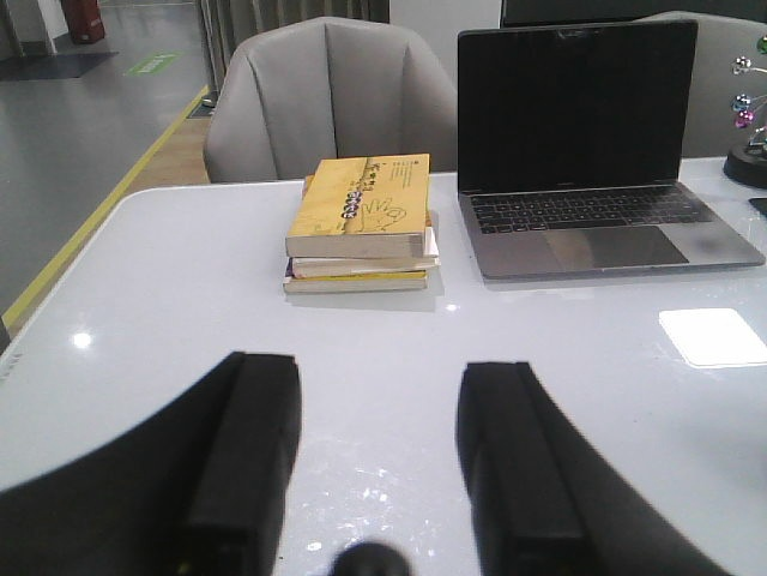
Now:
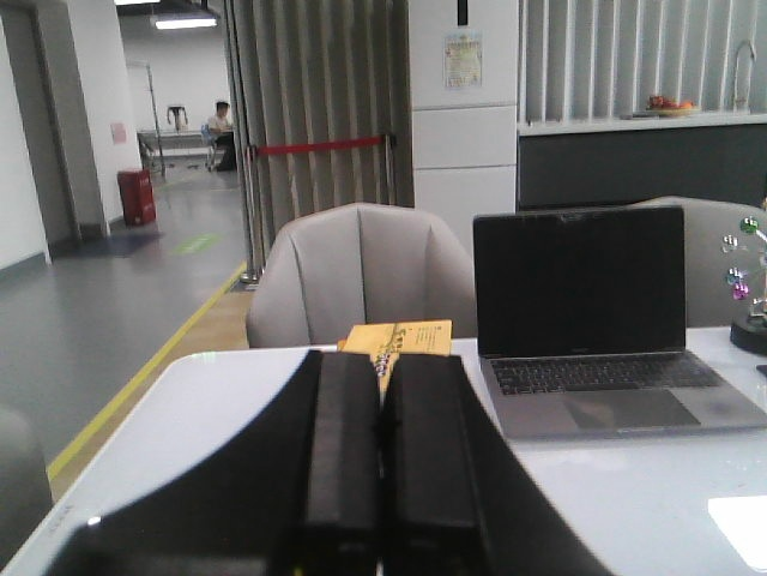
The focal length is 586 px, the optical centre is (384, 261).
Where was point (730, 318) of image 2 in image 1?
[728, 148]
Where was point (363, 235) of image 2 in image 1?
[331, 55]
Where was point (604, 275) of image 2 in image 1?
[601, 100]
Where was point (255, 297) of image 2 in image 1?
[212, 126]
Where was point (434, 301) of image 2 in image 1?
[410, 131]
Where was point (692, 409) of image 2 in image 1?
[680, 247]
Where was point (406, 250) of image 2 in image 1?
[381, 71]
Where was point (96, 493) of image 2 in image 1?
[47, 342]
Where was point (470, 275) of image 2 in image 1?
[451, 101]
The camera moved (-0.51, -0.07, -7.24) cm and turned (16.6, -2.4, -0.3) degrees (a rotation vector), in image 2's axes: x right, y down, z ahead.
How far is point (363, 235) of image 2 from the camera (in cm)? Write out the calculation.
Same point in image 1: (331, 55)
Lens distortion: small
With the camera's turn undone = (331, 55) rotated by (-16.6, 2.4, 0.3) degrees = (359, 233)
Parallax in x = 359 - 363 = -4 px, too small to triangulate
Depth by eye ~ 123.2 cm
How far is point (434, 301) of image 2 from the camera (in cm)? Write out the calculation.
Same point in image 1: (410, 131)
Lens distortion: small
With the camera's turn undone = (410, 131) rotated by (-16.6, 2.4, 0.3) degrees = (434, 303)
Parallax in y = 303 - 301 = 2 px, too small to triangulate
Depth by eye ~ 118.5 cm
